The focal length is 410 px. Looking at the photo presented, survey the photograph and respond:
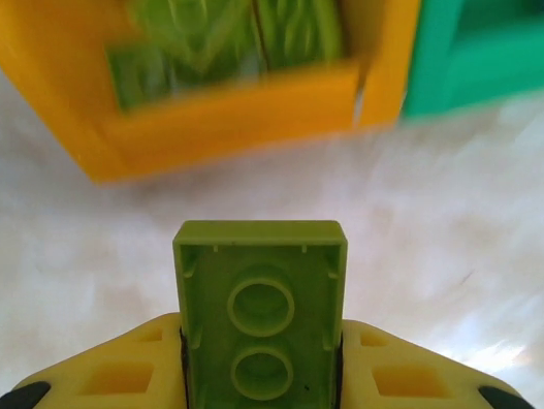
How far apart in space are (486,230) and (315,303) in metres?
0.14

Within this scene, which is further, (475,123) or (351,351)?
(475,123)

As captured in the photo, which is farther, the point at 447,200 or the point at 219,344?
the point at 447,200

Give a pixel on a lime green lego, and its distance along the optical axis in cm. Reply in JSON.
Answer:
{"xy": [260, 273], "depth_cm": 7.9}

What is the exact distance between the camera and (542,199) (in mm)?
186

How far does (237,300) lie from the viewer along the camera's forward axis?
8.2cm

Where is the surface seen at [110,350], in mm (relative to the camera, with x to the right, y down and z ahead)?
(-30, 27, 74)

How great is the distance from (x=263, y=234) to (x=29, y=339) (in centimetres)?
16.7

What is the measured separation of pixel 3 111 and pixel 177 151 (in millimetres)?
96

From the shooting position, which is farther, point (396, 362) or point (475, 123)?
point (475, 123)

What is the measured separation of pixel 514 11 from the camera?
175 mm

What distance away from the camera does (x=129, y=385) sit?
0.07 m

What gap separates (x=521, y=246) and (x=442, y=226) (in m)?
0.04

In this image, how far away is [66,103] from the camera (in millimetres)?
125

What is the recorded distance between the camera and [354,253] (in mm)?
187

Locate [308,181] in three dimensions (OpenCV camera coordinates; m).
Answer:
(0.016, -0.011, 0.185)

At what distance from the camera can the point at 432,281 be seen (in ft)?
0.62

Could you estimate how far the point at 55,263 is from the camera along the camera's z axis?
0.610 feet
